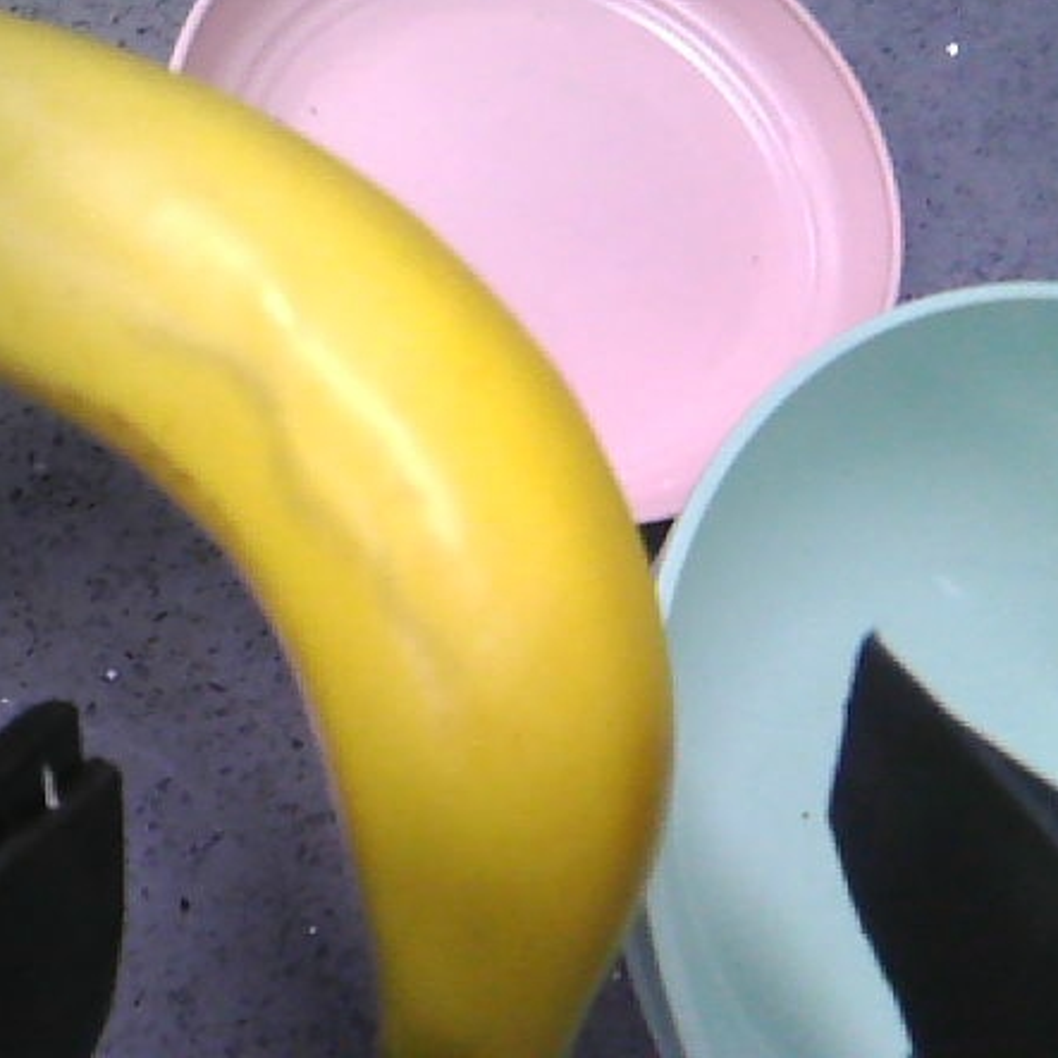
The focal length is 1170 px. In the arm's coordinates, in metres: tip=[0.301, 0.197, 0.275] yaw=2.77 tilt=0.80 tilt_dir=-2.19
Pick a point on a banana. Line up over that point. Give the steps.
Banana: pixel (290, 435)
Where the gripper would land: (476, 780)
Error right in the image ≈ -0.021 m
Error up in the image ≈ 0.026 m
Image right, in the arm's axes = (cos(yaw), sin(yaw)) = (cos(2.77), sin(2.77)) = (-0.932, 0.363)
Image up, in the arm's axes = (-sin(yaw), cos(yaw)) = (-0.363, -0.932)
Move = error right × image right + error up × image up = -0.021 × (-0.932, 0.363) + 0.026 × (-0.363, -0.932) = (0.010, -0.032) m
Target = tip + move = (0.301, 0.197) + (0.010, -0.032) = (0.311, 0.165) m
Length of the move = √(0.010² + (-0.032)²) = 0.034 m
Lined up already (within 0.02 m)? 0.034 ≥ 0.02, so no
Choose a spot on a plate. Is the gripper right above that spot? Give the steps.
Plate: pixel (595, 177)
Where the gripper would land: (476, 780)
Error right in the image ≈ 0.075 m
Error up in the image ≈ 0.189 m
Image right, in the arm's axes = (cos(yaw), sin(yaw)) = (cos(2.77), sin(2.77)) = (-0.932, 0.363)
Image up, in the arm's axes = (-sin(yaw), cos(yaw)) = (-0.363, -0.932)
Move = error right × image right + error up × image up = 0.075 × (-0.932, 0.363) + 0.189 × (-0.363, -0.932) = (-0.139, -0.149) m
Target = tip + move = (0.301, 0.197) + (-0.139, -0.149) = (0.162, 0.048) m
Length of the move = √((-0.139)² + (-0.149)²) = 0.204 m
Lined up (within 0.02 m)? 0.204 ≥ 0.02, so no
